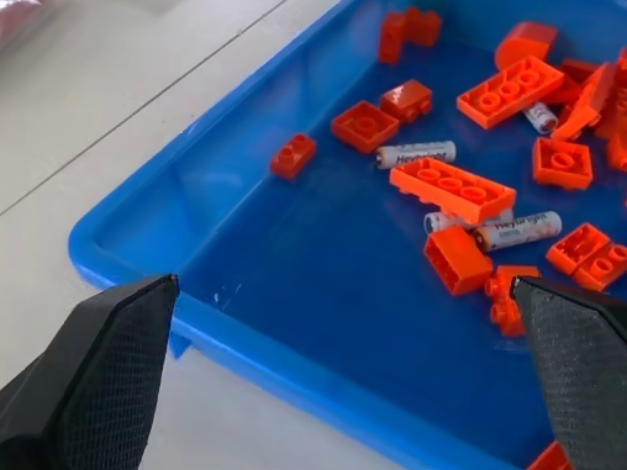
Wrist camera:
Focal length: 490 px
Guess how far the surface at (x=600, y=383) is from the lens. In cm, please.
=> 7.2 centimeters.
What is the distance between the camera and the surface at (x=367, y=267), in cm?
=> 24.2 centimeters.
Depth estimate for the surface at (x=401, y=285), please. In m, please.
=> 0.236 meters.
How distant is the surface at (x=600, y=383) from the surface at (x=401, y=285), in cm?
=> 16.4 centimeters.
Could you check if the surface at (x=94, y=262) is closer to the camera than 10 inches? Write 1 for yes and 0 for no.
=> 1
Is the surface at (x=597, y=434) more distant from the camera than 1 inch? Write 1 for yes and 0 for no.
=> 1
